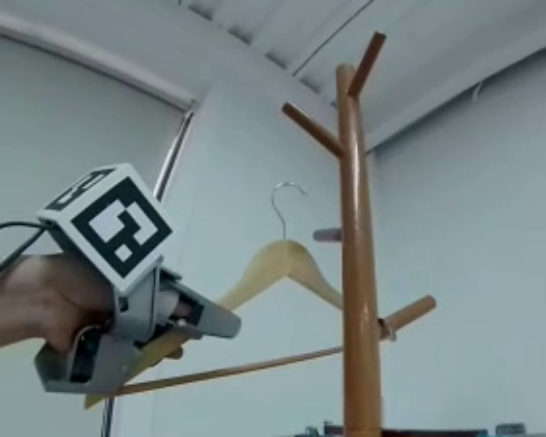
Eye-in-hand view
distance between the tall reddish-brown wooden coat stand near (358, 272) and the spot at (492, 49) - 5.4 feet.
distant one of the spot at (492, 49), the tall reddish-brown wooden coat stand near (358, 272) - The spot at (492, 49).
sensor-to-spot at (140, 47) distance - 4.6 feet.
